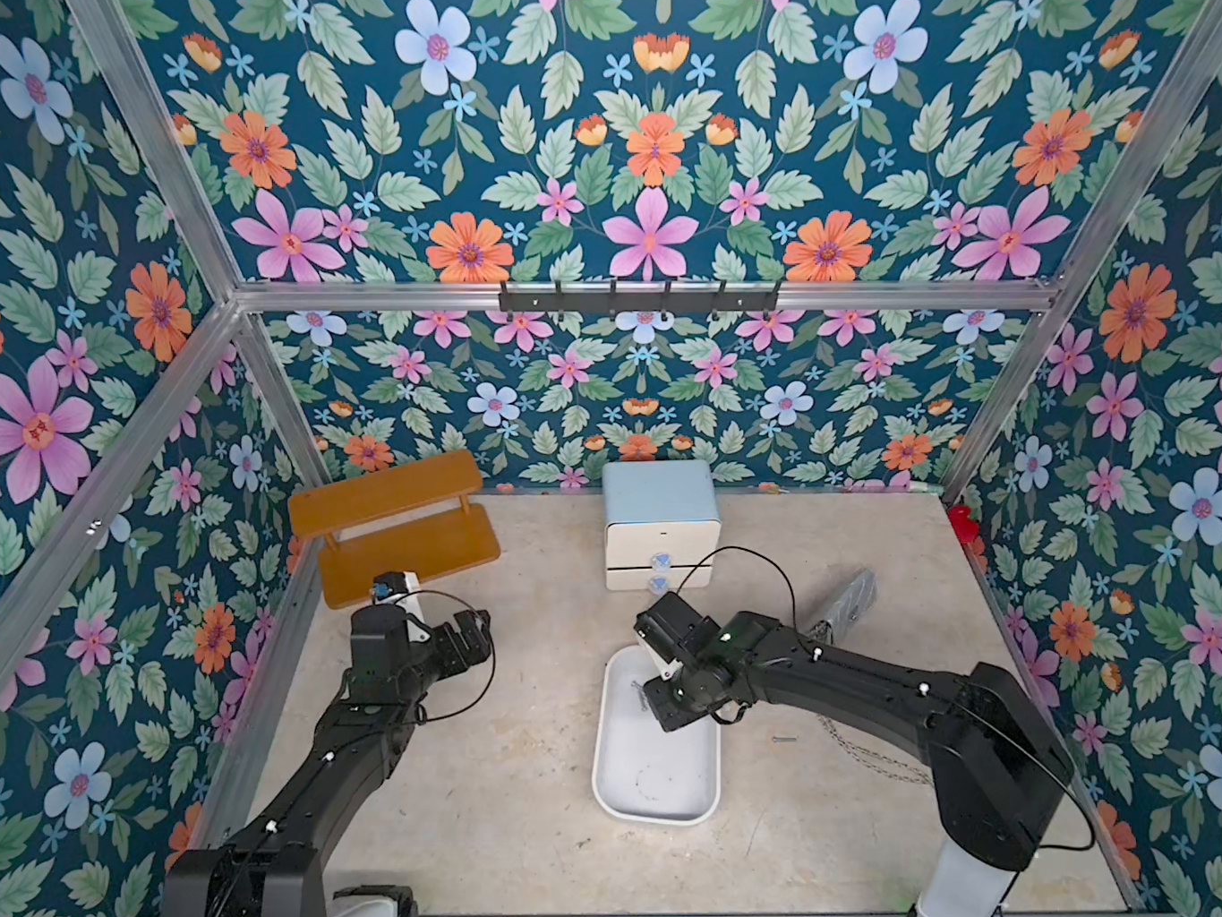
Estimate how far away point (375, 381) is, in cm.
107.5
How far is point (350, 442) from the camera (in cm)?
118.1
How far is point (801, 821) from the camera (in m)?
0.855
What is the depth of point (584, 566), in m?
1.115
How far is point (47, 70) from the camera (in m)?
0.664
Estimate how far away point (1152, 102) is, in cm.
77.5
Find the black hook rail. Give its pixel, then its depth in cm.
(559, 300), 93.3 cm
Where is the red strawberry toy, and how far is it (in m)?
(966, 528), 1.195 m
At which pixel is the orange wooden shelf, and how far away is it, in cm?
(465, 537), 116.1 cm
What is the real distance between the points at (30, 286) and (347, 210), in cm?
37.0
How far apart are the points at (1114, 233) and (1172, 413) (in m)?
0.265
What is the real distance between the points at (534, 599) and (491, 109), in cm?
67.4
